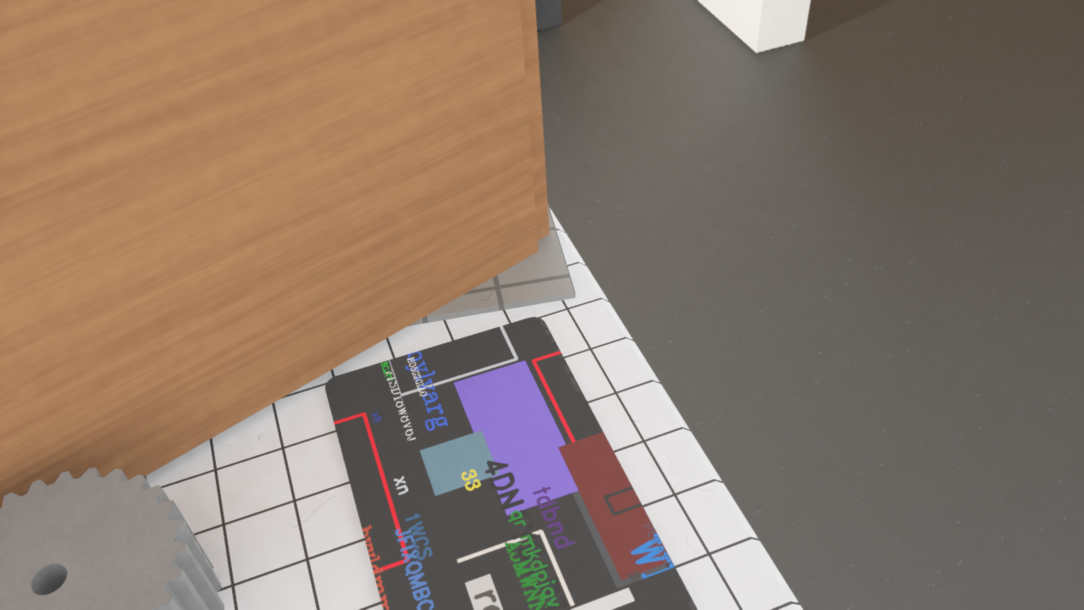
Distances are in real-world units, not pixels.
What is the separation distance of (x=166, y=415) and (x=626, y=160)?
5.558 feet

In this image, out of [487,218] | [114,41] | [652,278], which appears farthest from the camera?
[652,278]

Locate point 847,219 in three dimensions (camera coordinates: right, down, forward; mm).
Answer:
(556, -155, 1672)

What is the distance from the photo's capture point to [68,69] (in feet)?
0.462

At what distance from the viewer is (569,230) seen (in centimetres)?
169.2

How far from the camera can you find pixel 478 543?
0.180 metres

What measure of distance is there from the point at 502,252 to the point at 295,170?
6.6 centimetres

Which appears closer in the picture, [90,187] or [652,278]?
[90,187]

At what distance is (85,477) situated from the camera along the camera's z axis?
170mm

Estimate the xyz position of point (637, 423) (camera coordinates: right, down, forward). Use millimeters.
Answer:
(21, 26, 200)

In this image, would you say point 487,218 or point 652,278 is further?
point 652,278

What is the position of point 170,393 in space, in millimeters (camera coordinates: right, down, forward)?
(-76, 18, 187)

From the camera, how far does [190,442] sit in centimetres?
19.7

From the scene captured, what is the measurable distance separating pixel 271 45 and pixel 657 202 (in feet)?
5.272

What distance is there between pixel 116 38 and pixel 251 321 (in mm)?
65

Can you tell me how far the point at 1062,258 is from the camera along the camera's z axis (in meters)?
1.569

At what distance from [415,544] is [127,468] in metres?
0.063

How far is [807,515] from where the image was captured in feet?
4.079

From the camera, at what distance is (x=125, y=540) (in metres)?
0.160

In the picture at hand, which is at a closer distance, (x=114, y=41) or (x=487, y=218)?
(x=114, y=41)

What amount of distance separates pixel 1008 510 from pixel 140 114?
132.0cm

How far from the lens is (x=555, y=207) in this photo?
5.719ft

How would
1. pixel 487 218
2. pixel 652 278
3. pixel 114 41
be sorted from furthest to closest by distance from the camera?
pixel 652 278 > pixel 487 218 > pixel 114 41
